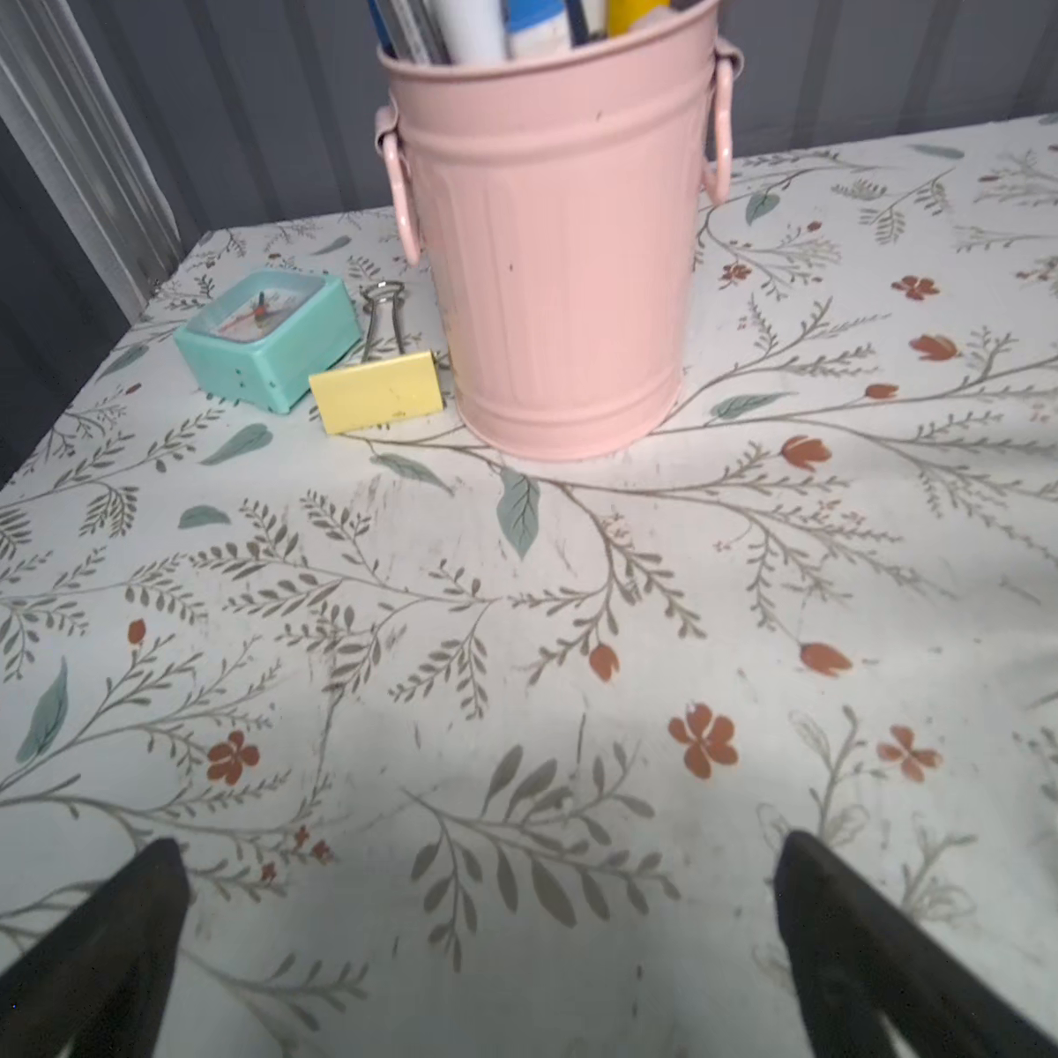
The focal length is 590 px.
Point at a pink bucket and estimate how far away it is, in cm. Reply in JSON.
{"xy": [543, 160], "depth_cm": 14.6}
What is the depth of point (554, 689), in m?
0.17
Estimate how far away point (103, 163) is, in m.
0.38
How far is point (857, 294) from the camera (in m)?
0.25
